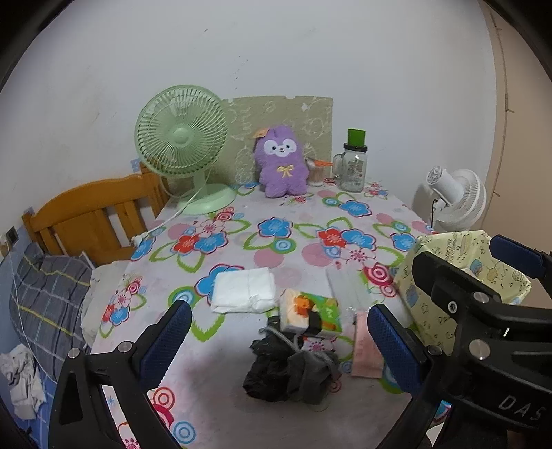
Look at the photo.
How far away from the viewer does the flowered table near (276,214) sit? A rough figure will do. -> The camera is 50 cm from the flowered table near (276,214).
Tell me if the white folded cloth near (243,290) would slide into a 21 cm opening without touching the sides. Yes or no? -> yes
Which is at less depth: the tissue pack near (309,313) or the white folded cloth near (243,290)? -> The tissue pack is closer.
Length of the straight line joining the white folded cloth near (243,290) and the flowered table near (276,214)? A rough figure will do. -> 26 cm or so.
